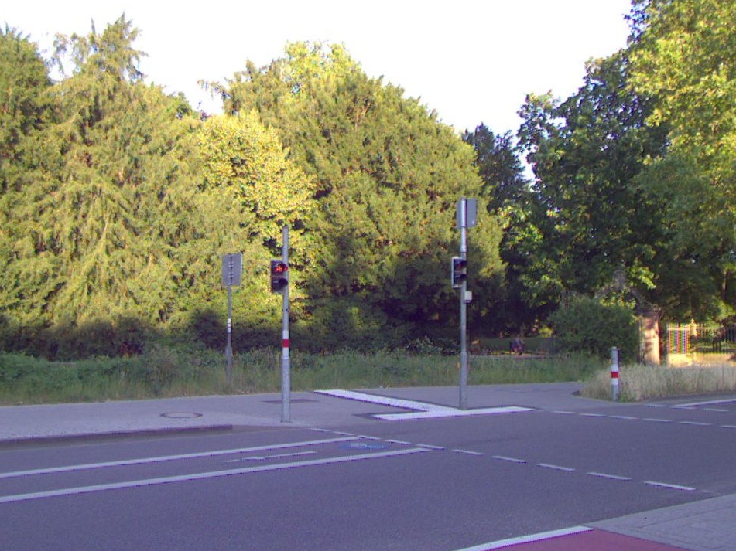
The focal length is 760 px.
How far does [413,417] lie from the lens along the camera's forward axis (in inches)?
547

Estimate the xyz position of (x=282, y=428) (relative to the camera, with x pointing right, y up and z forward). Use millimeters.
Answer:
(-1387, -2378, 12200)

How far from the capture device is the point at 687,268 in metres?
56.9

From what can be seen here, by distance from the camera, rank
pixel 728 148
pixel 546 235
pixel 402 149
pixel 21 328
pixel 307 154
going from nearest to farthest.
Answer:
1. pixel 728 148
2. pixel 21 328
3. pixel 402 149
4. pixel 307 154
5. pixel 546 235

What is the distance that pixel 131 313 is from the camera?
32370 mm

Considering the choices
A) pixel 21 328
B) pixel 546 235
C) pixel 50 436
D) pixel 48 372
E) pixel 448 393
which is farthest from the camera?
pixel 546 235

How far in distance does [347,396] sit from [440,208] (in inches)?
901

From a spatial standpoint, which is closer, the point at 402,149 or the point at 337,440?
the point at 337,440

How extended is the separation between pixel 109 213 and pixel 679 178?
2246 centimetres

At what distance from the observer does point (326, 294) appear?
3938 centimetres

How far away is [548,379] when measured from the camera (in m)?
22.9

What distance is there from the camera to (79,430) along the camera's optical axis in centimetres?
1088

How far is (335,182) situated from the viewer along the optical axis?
137 ft

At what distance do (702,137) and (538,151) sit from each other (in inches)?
844

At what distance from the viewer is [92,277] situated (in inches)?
1302

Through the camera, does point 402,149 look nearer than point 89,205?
No

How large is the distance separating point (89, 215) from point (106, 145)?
3.67 metres

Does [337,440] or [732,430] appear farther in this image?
[732,430]

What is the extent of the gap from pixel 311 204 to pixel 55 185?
13.9 meters

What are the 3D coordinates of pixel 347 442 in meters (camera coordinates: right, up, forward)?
(-0.29, -2.20, 10.45)

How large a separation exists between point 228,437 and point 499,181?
51.8m

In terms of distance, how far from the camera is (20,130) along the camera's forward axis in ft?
114

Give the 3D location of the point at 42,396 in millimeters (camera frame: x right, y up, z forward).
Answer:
(-6834, -2456, 15206)
